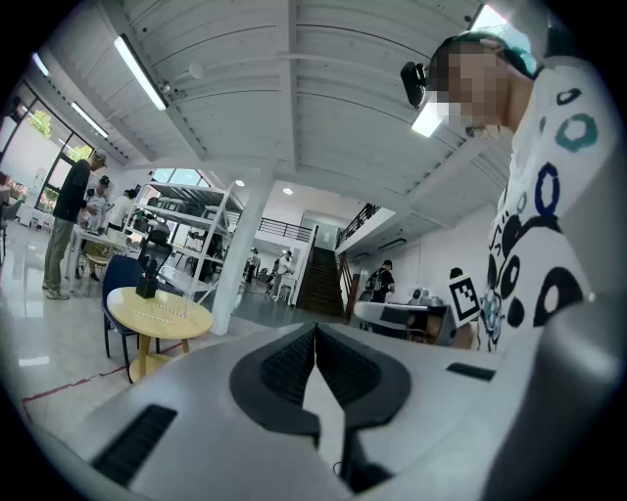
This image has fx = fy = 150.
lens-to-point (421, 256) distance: 3.3m
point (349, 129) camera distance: 1.5m
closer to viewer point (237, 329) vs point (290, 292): point (237, 329)
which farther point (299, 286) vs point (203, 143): point (299, 286)
